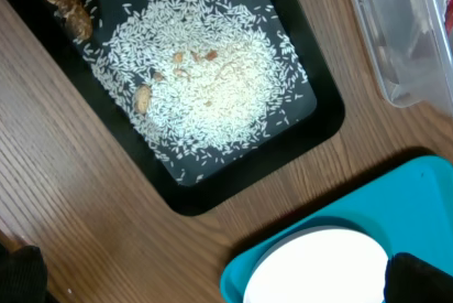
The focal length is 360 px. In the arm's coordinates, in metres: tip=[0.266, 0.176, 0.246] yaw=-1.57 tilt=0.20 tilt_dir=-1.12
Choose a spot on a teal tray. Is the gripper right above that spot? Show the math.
Teal tray: pixel (406, 208)
Spot straight below the gripper: (169, 79)
Gap right in the image ≈ 0.279 m
Gap up in the image ≈ -0.164 m
Image right, in the arm's axes = (cos(yaw), sin(yaw)) = (cos(-1.57), sin(-1.57)) = (0.001, -1.000)
Image up, in the arm's axes = (-sin(yaw), cos(yaw)) = (1.000, 0.001)
Move = gap right × image right + gap up × image up = 0.279 × (0.001, -1.000) + (-0.164) × (1.000, 0.001) = (-0.164, -0.279) m
New position = tip + move = (0.266, 0.176) + (-0.164, -0.279) = (0.102, -0.103) m
Distance to move = √((-0.164)² + (-0.279)²) = 0.324 m
Lined up (within 0.02 m)? 0.324 ≥ 0.02, so no
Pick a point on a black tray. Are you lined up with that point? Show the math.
Black tray: pixel (192, 199)
Spot straight below the gripper: (169, 79)
Gap right in the image ≈ 0.019 m
Gap up in the image ≈ -0.123 m
Image right, in the arm's axes = (cos(yaw), sin(yaw)) = (cos(-1.57), sin(-1.57)) = (0.001, -1.000)
Image up, in the arm's axes = (-sin(yaw), cos(yaw)) = (1.000, 0.001)
Move = gap right × image right + gap up × image up = 0.019 × (0.001, -1.000) + (-0.123) × (1.000, 0.001) = (-0.123, -0.019) m
New position = tip + move = (0.266, 0.176) + (-0.123, -0.019) = (0.143, 0.157) m
Distance to move = √((-0.123)² + (-0.019)²) = 0.124 m
Lined up (within 0.02 m)? 0.124 ≥ 0.02, so no
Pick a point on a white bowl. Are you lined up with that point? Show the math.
White bowl: pixel (312, 298)
Spot straight below the gripper: (169, 79)
Gap right in the image ≈ 0.173 m
Gap up in the image ≈ -0.286 m
Image right, in the arm's axes = (cos(yaw), sin(yaw)) = (cos(-1.57), sin(-1.57)) = (0.001, -1.000)
Image up, in the arm's axes = (-sin(yaw), cos(yaw)) = (1.000, 0.001)
Move = gap right × image right + gap up × image up = 0.173 × (0.001, -1.000) + (-0.286) × (1.000, 0.001) = (-0.286, -0.173) m
New position = tip + move = (0.266, 0.176) + (-0.286, -0.173) = (-0.020, 0.003) m
Distance to move = √((-0.286)² + (-0.173)²) = 0.334 m
Lined up (within 0.02 m)? 0.334 ≥ 0.02, so no
